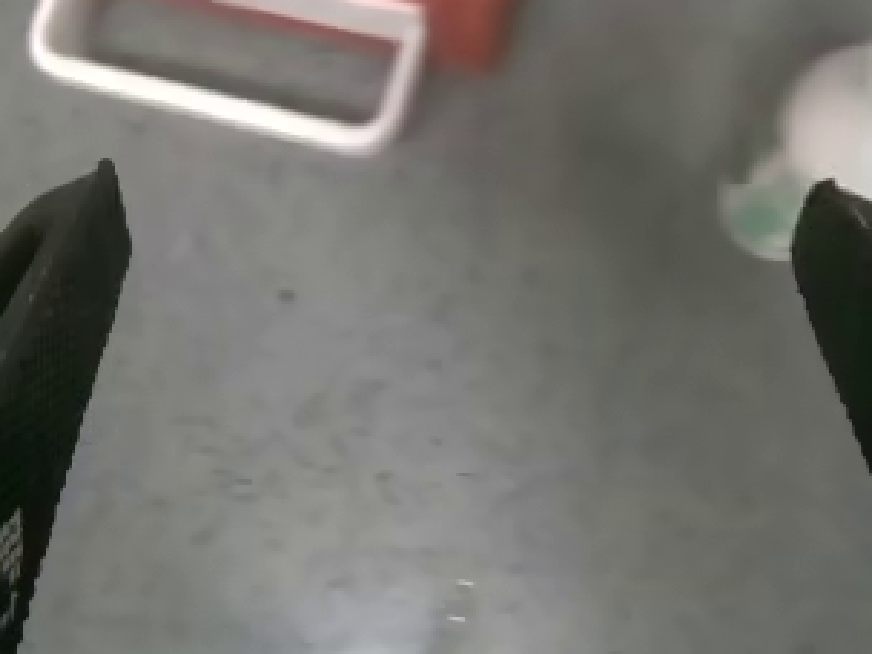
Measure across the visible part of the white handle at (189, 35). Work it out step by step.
Physical span ≈ 15.1 cm
Edges: (39, 3), (415, 85)
Span in pixels = √((415 − 39)² + (85 − 3)²) = 385 px
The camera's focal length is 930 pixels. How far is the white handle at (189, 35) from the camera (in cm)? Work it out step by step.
Depth = focal length × physical span ÷ span in pixels = 930 × 15.1 ÷ 385 = 36.5 cm
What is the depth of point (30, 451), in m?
0.087
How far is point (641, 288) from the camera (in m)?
0.362
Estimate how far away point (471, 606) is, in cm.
34.6
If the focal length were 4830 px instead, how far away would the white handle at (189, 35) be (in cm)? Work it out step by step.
Depth = focal length × physical span ÷ span in pixels = 4830 × 15.1 ÷ 385 = 189.4 cm
